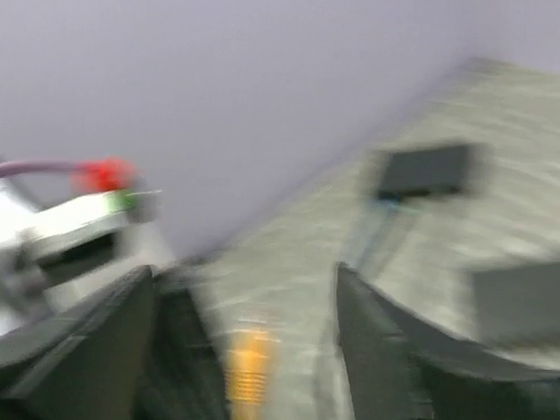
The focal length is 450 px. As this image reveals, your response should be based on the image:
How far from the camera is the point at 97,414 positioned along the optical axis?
96 mm

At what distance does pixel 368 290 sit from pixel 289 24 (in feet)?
2.360

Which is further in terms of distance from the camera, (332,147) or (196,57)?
(332,147)

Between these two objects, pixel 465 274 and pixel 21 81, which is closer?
pixel 465 274

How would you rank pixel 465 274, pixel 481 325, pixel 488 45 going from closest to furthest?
pixel 481 325 < pixel 465 274 < pixel 488 45

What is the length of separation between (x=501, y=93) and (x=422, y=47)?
0.591 ft

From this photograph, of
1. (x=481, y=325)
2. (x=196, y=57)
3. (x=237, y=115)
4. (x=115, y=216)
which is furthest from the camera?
(x=237, y=115)

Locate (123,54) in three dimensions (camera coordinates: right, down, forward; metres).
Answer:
(-0.240, -0.238, 0.680)

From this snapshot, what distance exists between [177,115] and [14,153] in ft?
0.863

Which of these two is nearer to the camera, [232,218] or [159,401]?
[159,401]

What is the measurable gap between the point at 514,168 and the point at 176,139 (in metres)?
0.528

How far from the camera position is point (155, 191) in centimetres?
80.3

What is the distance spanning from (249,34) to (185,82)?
0.429ft

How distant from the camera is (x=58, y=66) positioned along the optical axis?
2.144 feet

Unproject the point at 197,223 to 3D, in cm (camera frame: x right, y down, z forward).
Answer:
(-15.9, 2.5, 86.3)

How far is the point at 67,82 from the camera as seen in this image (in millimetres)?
668

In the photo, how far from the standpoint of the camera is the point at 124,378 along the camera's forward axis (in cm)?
11.4

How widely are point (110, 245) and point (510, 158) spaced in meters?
0.603

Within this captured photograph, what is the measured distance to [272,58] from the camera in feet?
2.531

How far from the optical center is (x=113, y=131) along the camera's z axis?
2.385 feet

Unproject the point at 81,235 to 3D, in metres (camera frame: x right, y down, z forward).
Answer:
(-0.095, 0.012, 0.210)

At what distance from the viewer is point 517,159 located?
0.652 metres

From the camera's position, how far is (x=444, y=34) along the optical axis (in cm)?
87.3
